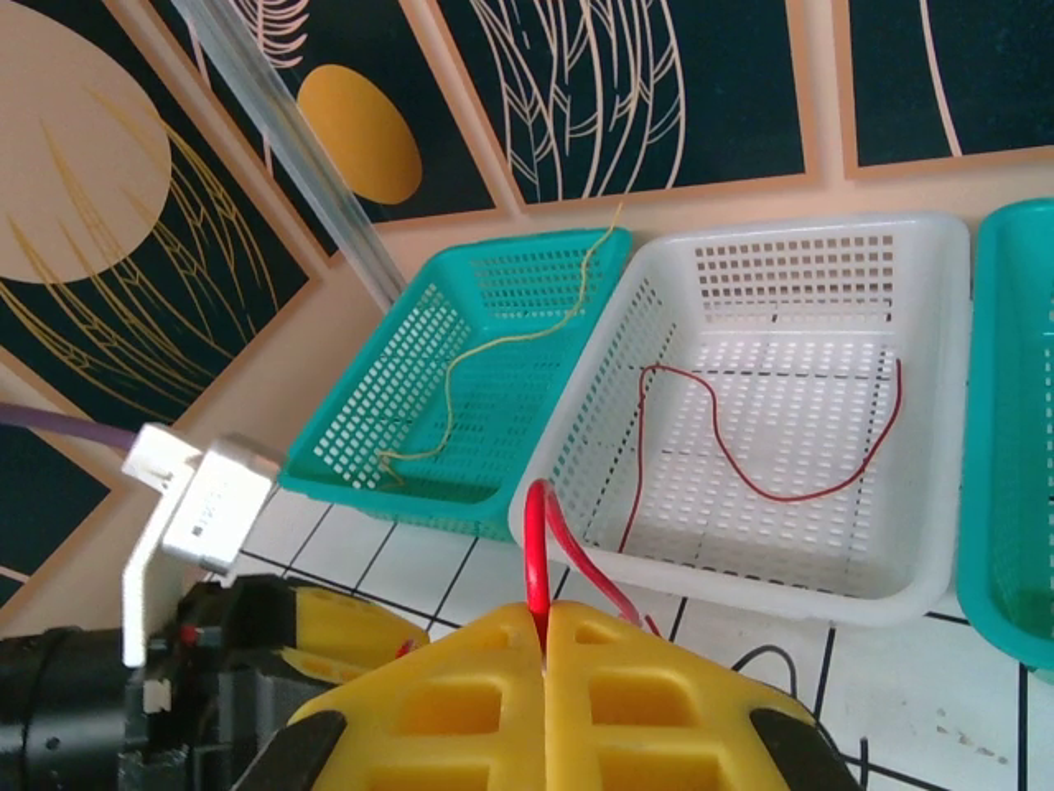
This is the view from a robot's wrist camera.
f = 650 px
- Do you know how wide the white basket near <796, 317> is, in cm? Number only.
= 26.4
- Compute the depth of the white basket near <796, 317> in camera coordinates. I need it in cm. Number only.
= 60.0
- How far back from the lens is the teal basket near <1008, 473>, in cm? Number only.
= 39.1
